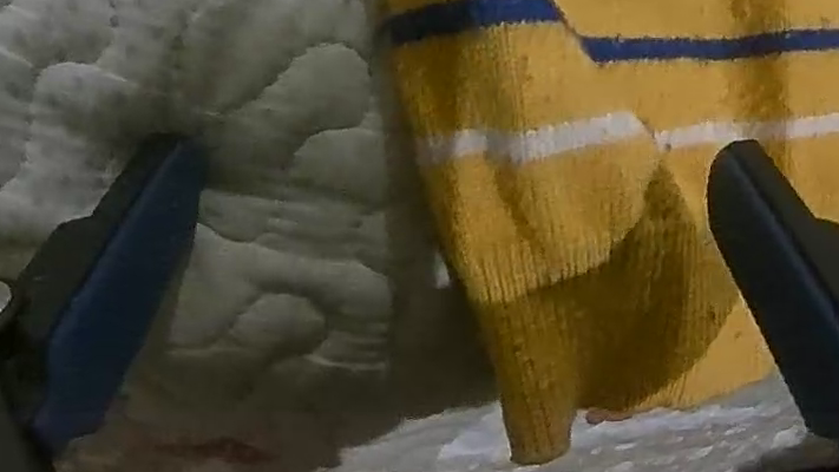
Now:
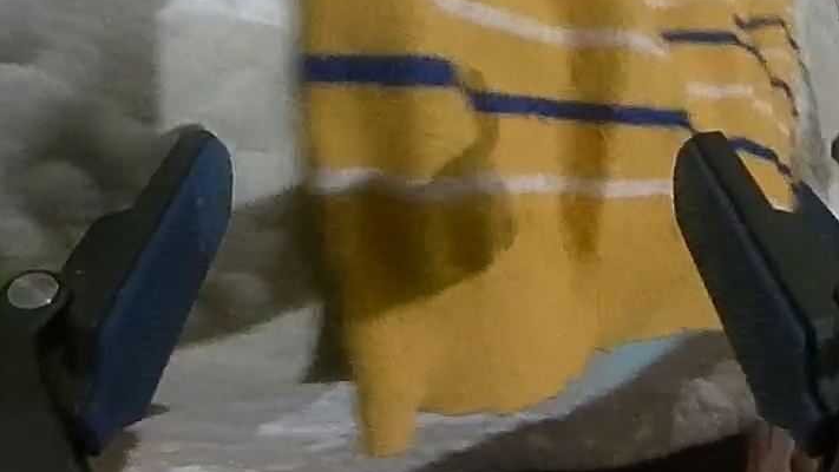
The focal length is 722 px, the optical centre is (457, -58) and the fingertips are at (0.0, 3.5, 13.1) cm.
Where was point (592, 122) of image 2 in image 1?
[760, 56]
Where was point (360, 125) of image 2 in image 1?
[452, 85]
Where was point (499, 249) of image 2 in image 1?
[652, 214]
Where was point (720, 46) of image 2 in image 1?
out of view
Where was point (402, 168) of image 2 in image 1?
[506, 122]
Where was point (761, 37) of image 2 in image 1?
out of view
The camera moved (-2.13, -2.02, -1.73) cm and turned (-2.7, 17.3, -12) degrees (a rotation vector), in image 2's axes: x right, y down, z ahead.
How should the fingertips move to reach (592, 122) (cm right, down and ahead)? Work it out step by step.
In image 1: (760, 56)
Lens distortion: too large to triangulate
Estimated depth ~ 18.7 cm
Right of the camera ~ 3.6 cm
Down from the camera ~ 4.8 cm
Offset = (right, down, depth) - fingertips = (3.6, 4.8, 18.7) - (0.0, 3.5, 13.1) = (3.6, 1.3, 5.6) cm
Is that point where the fingertips would close? no
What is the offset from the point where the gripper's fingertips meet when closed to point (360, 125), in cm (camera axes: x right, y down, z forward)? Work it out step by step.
In image 1: (452, 85)
Lens distortion: small
Without the rotation = (452, 85) rotated by (2.7, -17.3, 12) degrees = (201, 29)
Shift in x = 201 - 360 = -159 px
Pixels from centre = 201 - 457 = -256 px
Depth = (focal length * move right - pixels from centre * move ahead) / shift = (722 * (-2.13) - (-256) * (-1.73)) / (-159) = (-1537.86 - 442.88) / (-159) = -1980.74 / (-159) = 12.5 cm
Right of the camera = (x - centre x) * depth / focal length = (360 - 457) * 12.5 / 722 = -1.7 cm
Down from the camera = (y - centre y) * depth / focal length = (125 - (-58)) * 12.5 / 722 = 3.2 cm
Offset = (right, down, depth) - fingertips = (-1.7, 3.2, 12.5) - (0.0, 3.5, 13.1) = (-1.7, -0.3, -0.6) cm
Is that point where the fingertips would close? yes
